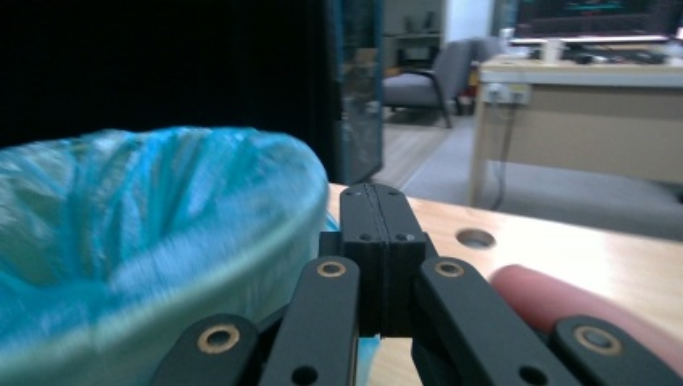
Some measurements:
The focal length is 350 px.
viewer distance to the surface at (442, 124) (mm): 3470
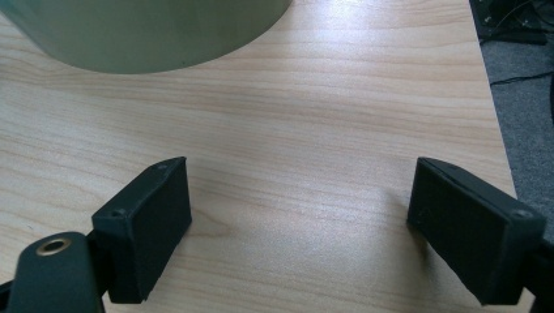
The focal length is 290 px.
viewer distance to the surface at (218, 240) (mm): 100
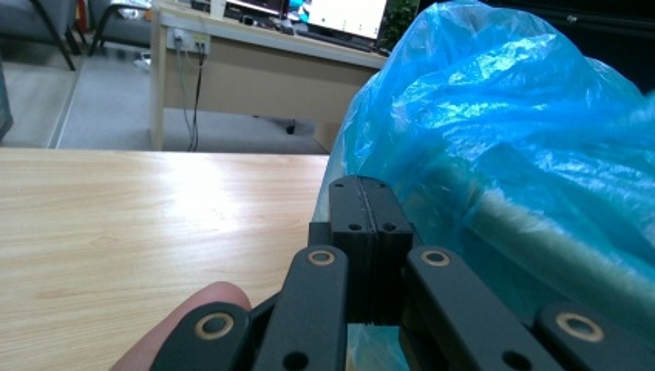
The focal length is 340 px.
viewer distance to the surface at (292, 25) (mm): 1943
